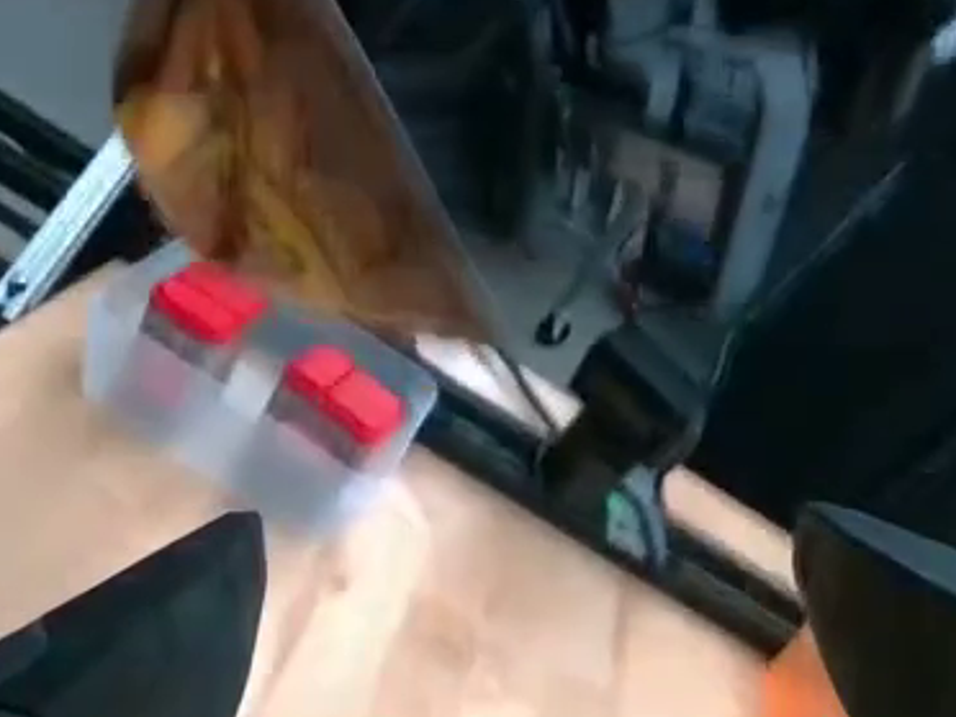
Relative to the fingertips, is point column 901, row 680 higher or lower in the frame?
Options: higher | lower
lower
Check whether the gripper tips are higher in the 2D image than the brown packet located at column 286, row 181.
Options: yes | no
no
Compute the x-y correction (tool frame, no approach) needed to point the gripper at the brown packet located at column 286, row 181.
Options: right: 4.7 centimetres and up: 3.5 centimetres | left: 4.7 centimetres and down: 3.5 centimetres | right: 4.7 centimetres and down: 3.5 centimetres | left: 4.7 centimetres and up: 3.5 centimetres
left: 4.7 centimetres and up: 3.5 centimetres
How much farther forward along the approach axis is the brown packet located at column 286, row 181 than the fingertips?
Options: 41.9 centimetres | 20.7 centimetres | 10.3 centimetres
10.3 centimetres
